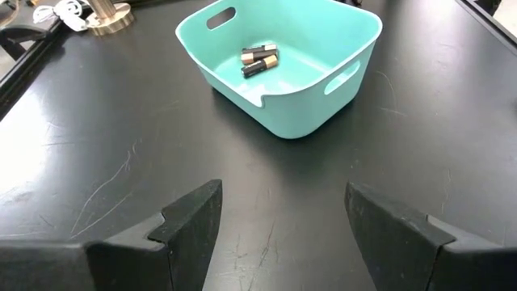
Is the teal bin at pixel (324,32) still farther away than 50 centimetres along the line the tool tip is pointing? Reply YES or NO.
NO

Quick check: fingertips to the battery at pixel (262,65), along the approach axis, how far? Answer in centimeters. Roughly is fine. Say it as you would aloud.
Thirty-one centimetres

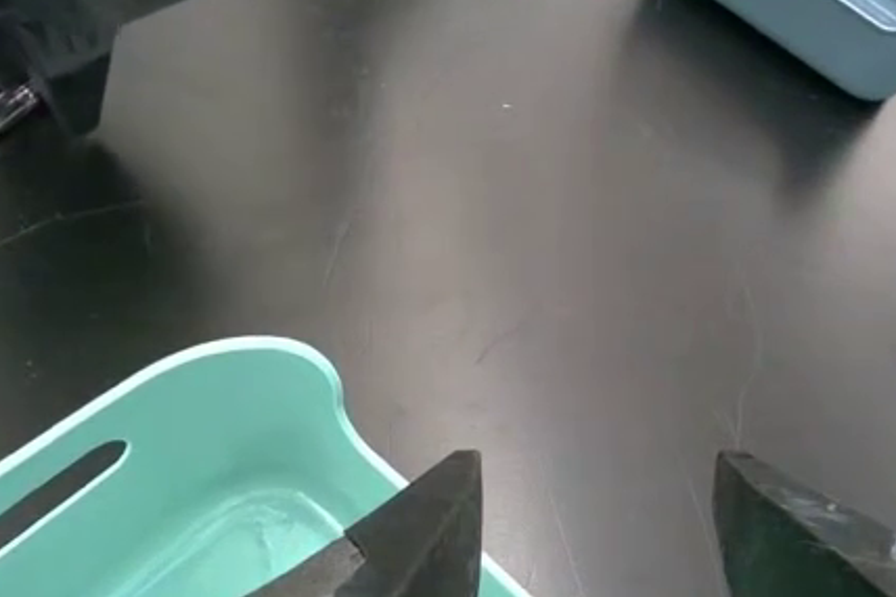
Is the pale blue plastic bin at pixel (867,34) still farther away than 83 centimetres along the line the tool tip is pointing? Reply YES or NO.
NO

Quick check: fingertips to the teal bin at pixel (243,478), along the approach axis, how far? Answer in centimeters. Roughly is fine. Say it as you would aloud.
Ten centimetres

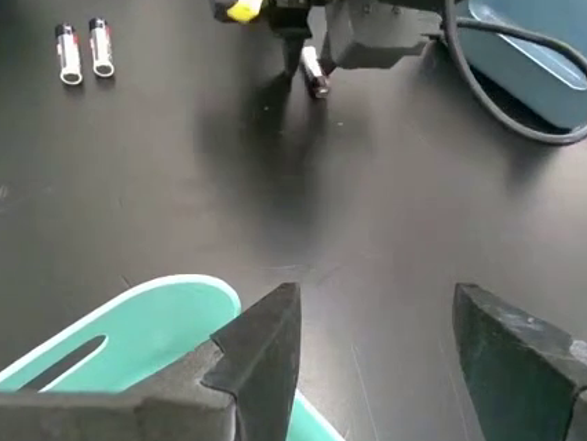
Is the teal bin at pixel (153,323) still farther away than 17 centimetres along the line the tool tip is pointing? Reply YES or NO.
NO

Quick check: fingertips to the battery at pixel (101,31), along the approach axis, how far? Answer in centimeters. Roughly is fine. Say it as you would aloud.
Twenty-eight centimetres

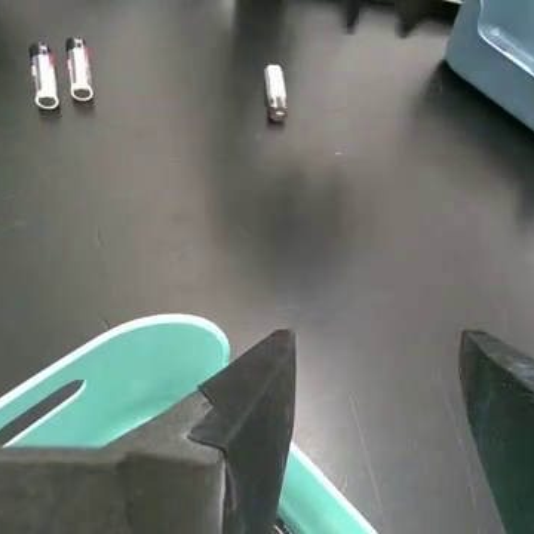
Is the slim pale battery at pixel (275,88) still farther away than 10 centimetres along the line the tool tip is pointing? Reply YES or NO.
YES

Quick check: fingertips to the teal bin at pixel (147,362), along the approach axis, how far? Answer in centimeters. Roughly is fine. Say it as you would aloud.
Eight centimetres

